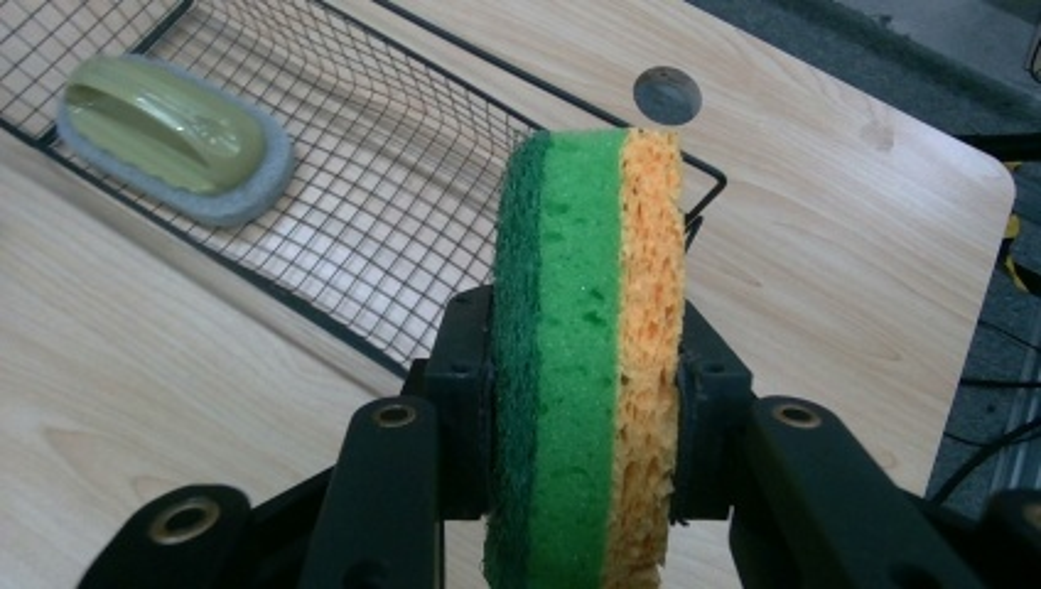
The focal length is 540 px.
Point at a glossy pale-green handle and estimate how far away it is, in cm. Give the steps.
Location: (163, 123)
Endpoints: (141, 169), (186, 79)
Span in pixels = √((186 - 141)² + (169 - 79)²) = 101 px
Real span ≈ 5.8 cm
Distance = focal length × real span / span in pixels = 540 × 5.8 / 101 = 31.0 cm
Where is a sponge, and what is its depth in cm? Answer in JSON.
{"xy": [588, 320], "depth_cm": 7.4}
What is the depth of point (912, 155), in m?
0.38
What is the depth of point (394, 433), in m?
0.07
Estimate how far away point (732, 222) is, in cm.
35.4
